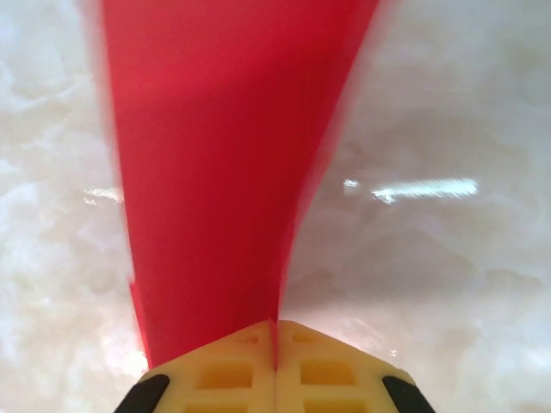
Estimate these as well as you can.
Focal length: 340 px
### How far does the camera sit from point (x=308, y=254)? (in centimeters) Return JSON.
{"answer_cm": 11.6}

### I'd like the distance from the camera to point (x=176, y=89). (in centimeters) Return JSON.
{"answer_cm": 11.2}

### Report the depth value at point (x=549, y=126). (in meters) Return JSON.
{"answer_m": 0.107}

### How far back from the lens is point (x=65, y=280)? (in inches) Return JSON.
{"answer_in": 4.8}

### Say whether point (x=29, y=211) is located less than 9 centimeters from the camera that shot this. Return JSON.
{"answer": false}

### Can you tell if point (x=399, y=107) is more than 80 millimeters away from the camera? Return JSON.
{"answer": true}

